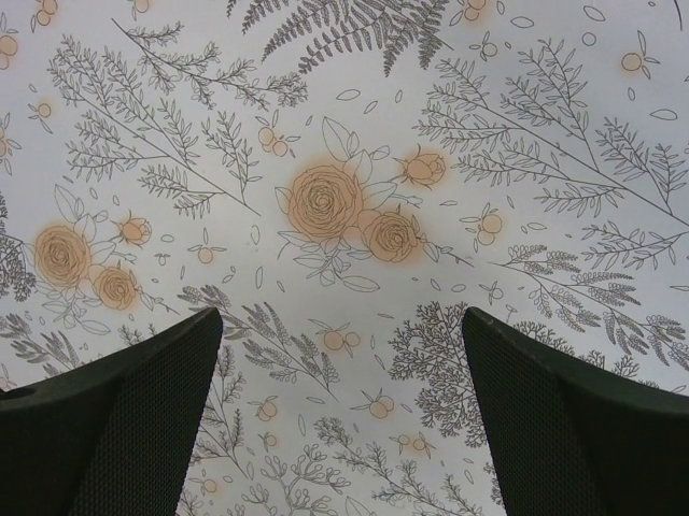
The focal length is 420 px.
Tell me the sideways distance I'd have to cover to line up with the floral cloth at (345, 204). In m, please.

Right: 0.001 m

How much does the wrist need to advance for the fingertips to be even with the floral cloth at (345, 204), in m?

0.090 m

